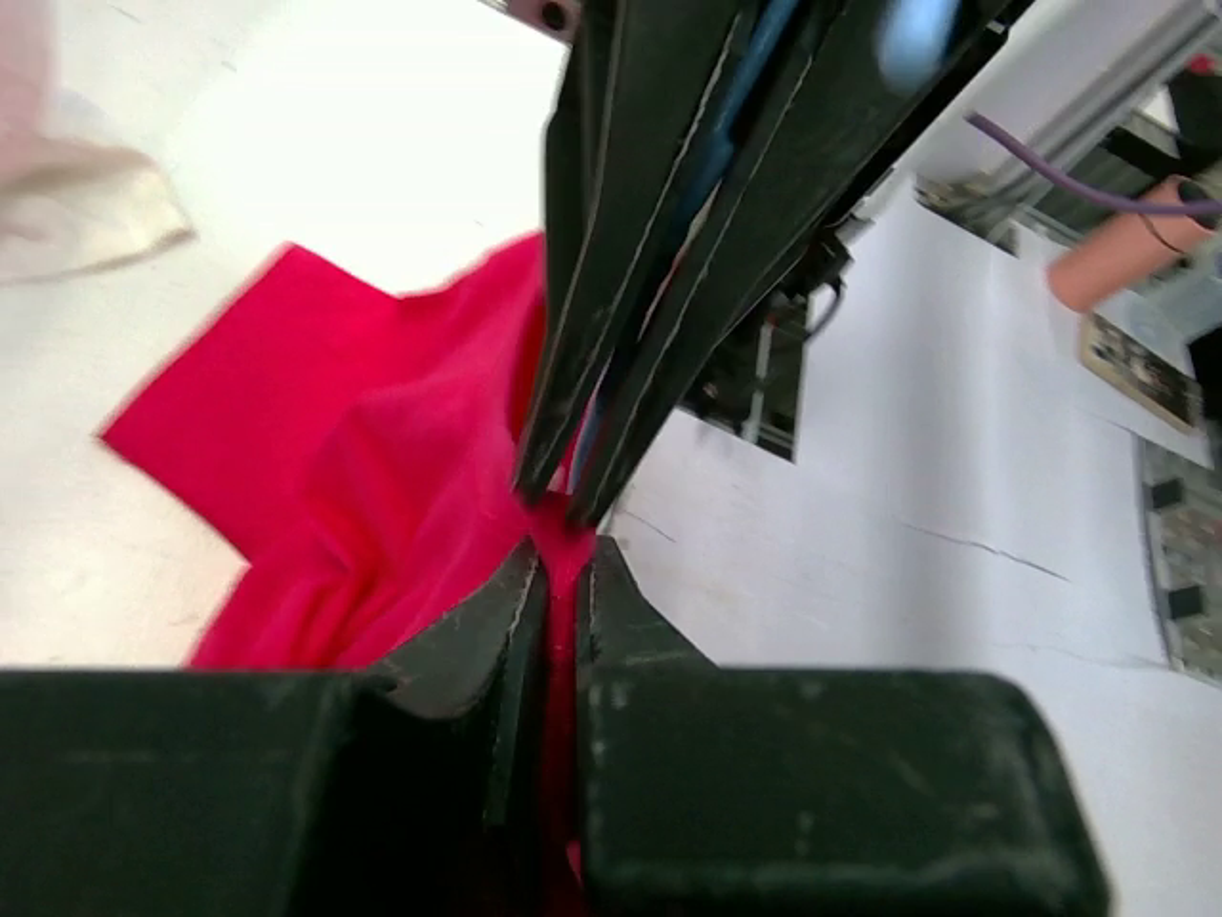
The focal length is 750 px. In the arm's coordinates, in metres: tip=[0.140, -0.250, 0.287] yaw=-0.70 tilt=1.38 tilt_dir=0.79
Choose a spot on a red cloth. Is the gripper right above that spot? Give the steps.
Red cloth: pixel (256, 415)
Where the gripper would land: (569, 550)
Offset right in the picture ≈ -0.094 m
Offset up in the picture ≈ 0.159 m
Picture right, in the arm's axes = (cos(yaw), sin(yaw)) = (cos(-0.70), sin(-0.70)) = (0.765, -0.644)
Picture up, in the arm's axes = (-sin(yaw), cos(yaw)) = (0.644, 0.765)
Move = offset right * picture right + offset up * picture up = -0.094 * (0.765, -0.644) + 0.159 * (0.644, 0.765) = (0.030, 0.182) m
Target = tip + move = (0.140, -0.250) + (0.030, 0.182) = (0.170, -0.068) m
Distance to move = sqrt(0.030^2 + 0.182^2) = 0.184 m
Lined up (within 0.02 m)? 0.184 >= 0.02, so no
